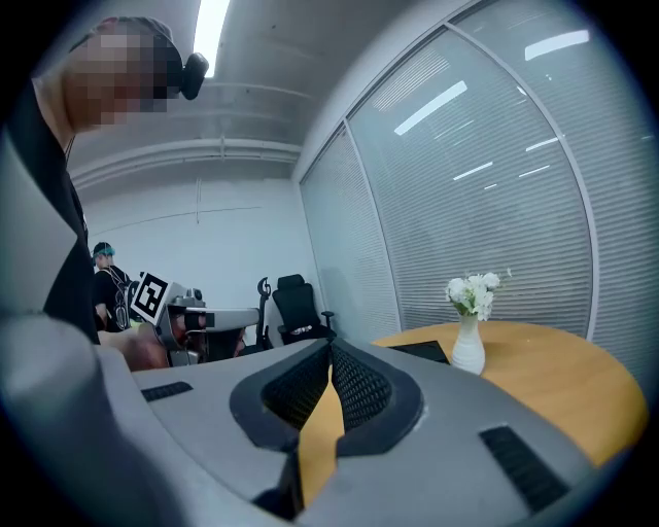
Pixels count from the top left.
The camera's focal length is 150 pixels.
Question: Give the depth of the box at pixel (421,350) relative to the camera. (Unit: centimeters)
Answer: 41.9 centimeters

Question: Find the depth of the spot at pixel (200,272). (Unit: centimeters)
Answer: 150.2 centimeters

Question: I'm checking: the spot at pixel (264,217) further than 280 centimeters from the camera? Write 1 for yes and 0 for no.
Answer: 0

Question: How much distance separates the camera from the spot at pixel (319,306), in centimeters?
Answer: 199.8 centimeters

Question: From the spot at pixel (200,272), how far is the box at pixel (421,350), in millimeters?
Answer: 2104 millimeters

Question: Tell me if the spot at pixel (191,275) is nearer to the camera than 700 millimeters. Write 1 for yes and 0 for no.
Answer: 0

